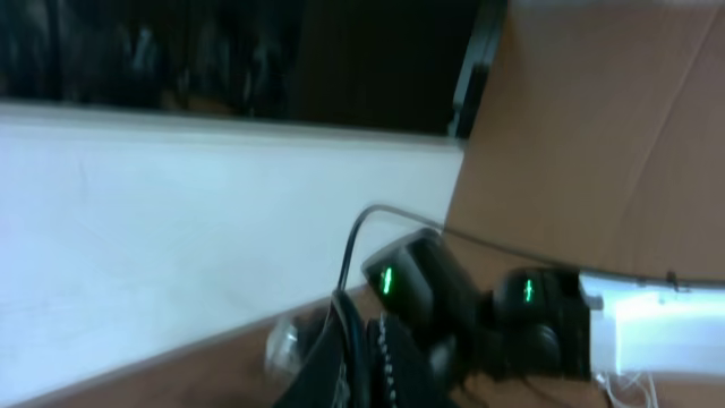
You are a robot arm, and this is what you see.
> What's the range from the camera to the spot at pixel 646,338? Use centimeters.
About 23.1 cm.
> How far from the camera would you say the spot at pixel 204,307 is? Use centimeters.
About 62.4 cm.
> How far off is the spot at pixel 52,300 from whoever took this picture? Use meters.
About 0.456 m.
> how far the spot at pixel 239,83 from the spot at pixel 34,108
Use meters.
About 0.267 m.
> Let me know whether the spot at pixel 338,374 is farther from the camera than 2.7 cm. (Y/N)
Y.
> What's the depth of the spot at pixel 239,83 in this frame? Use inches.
About 23.6 in.
